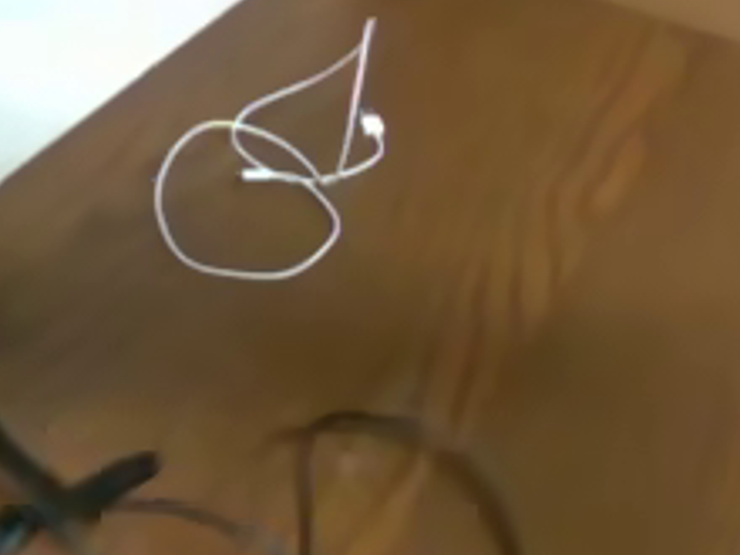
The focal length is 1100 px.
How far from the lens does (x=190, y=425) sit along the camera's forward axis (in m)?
0.584

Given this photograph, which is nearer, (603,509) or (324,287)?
(603,509)

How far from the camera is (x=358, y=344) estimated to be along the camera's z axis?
63.5 cm

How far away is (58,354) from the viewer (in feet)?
2.015

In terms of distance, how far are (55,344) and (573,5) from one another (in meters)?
0.539

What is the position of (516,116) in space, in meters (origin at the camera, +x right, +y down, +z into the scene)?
(0.107, -0.117, 0.810)

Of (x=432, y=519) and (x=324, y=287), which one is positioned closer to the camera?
(x=432, y=519)

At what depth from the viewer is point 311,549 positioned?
532 millimetres

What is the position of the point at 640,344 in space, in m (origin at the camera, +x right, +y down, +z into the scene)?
(0.161, 0.041, 0.650)

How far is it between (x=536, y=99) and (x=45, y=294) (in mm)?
391

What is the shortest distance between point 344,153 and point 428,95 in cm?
9.5

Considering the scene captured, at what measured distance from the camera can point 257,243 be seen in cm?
69.1

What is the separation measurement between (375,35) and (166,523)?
473mm

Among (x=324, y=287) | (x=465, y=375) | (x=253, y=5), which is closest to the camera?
(x=465, y=375)

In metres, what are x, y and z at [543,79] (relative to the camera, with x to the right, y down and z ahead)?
(0.132, -0.151, 0.849)

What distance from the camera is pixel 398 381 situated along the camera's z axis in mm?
615

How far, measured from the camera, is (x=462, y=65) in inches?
33.60

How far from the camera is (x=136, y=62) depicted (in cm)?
80.4

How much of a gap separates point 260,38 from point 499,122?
0.201 m

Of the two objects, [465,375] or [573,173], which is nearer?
[465,375]

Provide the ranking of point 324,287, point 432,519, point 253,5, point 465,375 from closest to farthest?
point 432,519, point 465,375, point 324,287, point 253,5

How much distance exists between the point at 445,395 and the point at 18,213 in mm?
298

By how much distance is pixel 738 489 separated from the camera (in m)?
0.576
